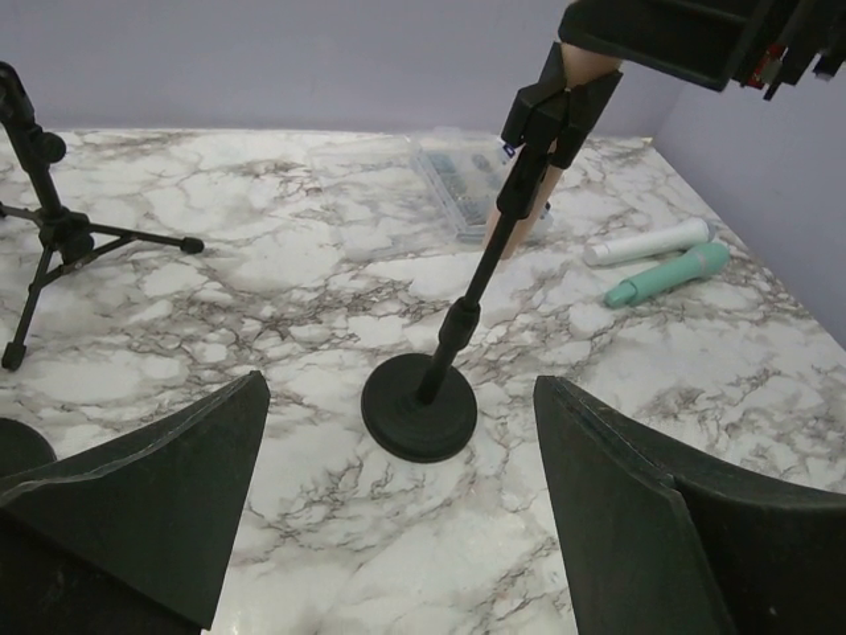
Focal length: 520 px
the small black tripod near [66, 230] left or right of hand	Left
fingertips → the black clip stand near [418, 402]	32.5 cm
